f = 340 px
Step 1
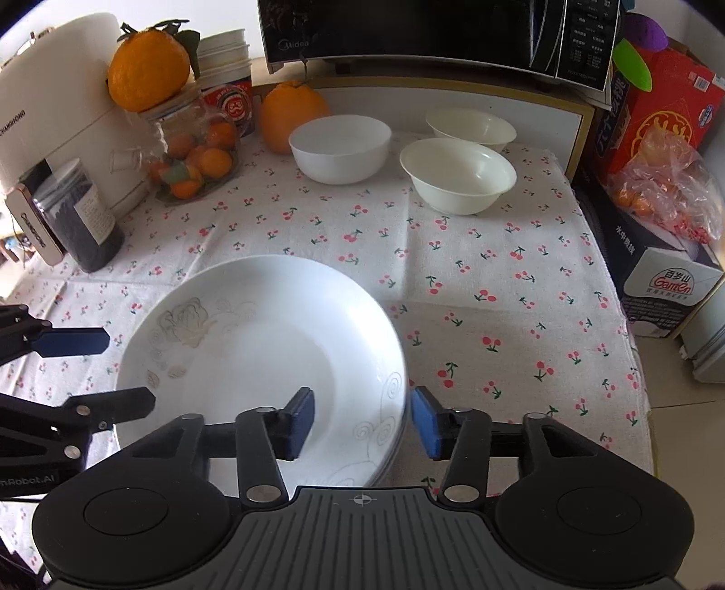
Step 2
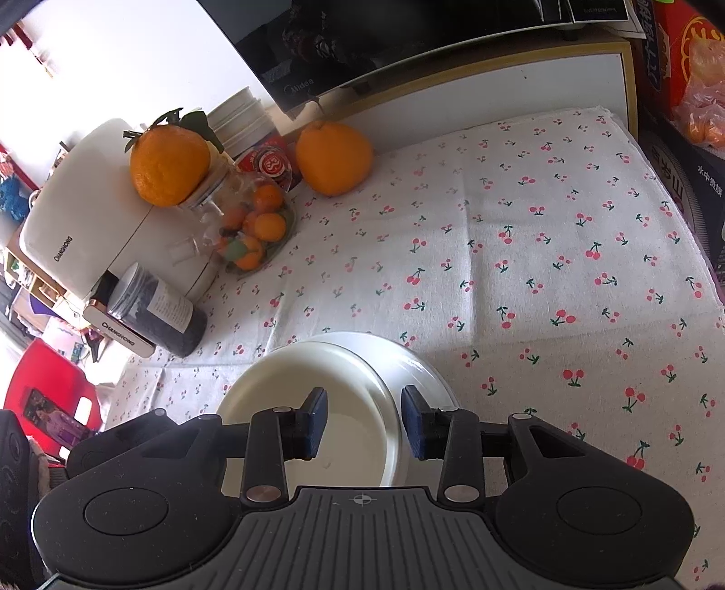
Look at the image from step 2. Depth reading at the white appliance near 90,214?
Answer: 0.305 m.
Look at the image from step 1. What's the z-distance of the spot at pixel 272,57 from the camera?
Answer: 0.331 m.
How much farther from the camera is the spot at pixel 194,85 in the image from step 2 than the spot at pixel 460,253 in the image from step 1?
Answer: 0.283 m.
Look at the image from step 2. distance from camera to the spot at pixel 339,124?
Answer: 0.364 m.
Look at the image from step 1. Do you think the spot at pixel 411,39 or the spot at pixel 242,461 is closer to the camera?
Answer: The spot at pixel 242,461.
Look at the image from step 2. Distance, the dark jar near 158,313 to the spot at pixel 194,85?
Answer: 0.580 m.
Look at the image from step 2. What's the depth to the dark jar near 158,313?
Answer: 0.346 m.
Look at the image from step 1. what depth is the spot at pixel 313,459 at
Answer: 0.156 m.
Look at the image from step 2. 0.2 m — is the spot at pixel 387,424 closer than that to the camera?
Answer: Yes.
